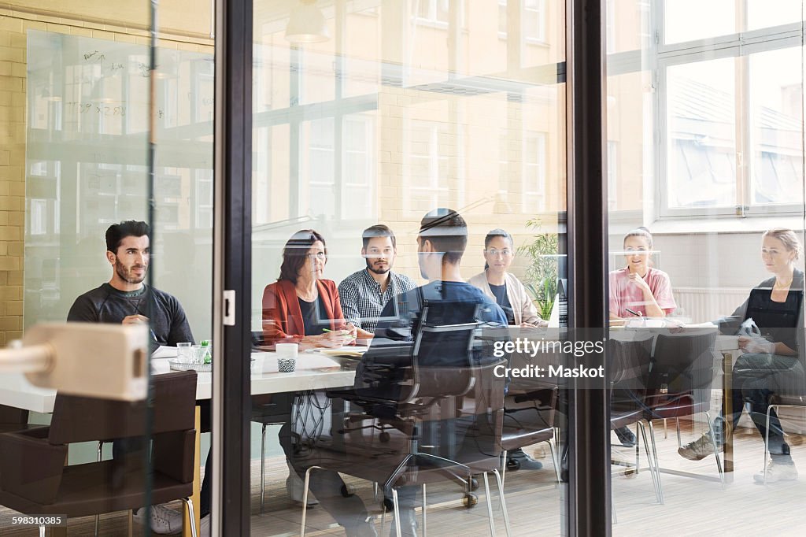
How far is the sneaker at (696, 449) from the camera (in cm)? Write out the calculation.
Edge pixels: (678, 454), (711, 437)
Real span parallel to the image plane ~ 13.0 cm
Span in pixels = sqrt((711 - 678)**2 + (454 - 437)**2) = 37 px
Focal length ~ 880 px
Distance from the camera = focal length * real span / span in pixels = 880 * 13.0 / 37 = 309.2 cm
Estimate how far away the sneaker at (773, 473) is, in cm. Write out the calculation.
Edge pixels: (753, 476), (798, 472)
Real span parallel to the image plane ~ 15.1 cm
Span in pixels = sqrt((798 - 753)**2 + (476 - 472)**2) = 45 px
Distance from the camera = focal length * real span / span in pixels = 880 * 15.1 / 45 = 295.3 cm
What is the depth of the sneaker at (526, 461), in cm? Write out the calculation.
Edge pixels: (506, 465), (542, 464)
Real span parallel to the image plane ~ 12.8 cm
Span in pixels = sqrt((542 - 506)**2 + (465 - 464)**2) = 36 px
Distance from the camera = focal length * real span / span in pixels = 880 * 12.8 / 36 = 312.9 cm
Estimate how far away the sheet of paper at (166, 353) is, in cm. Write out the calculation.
Edge pixels: (151, 354), (177, 353)
Real span parallel to the image plane ~ 7.4 cm
Span in pixels = sqrt((177 - 151)**2 + (354 - 353)**2) = 26 px
Distance from the camera = focal length * real span / span in pixels = 880 * 7.4 / 26 = 250.5 cm
